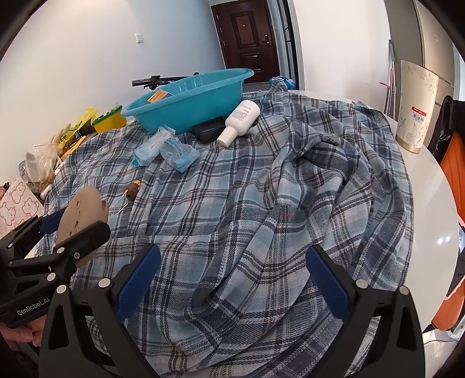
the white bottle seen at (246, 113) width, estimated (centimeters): 3.7
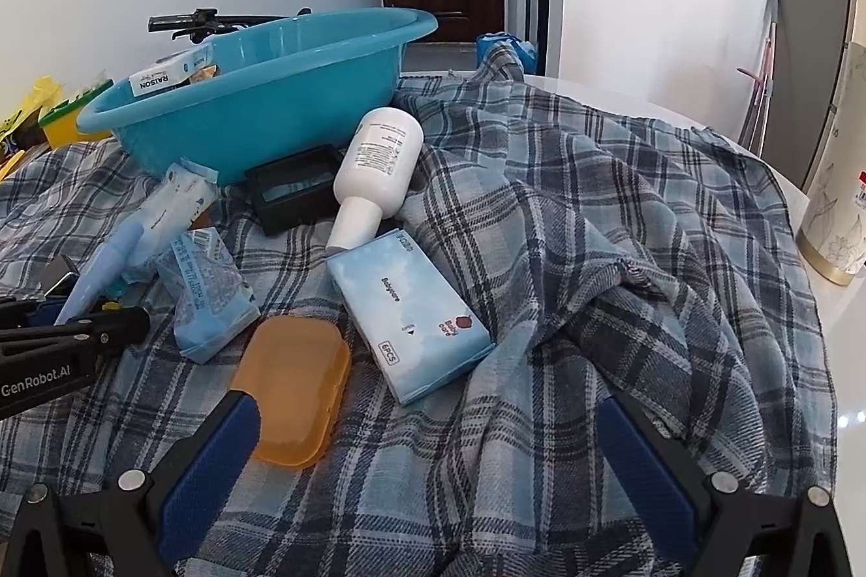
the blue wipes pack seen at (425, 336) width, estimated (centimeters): 4.1
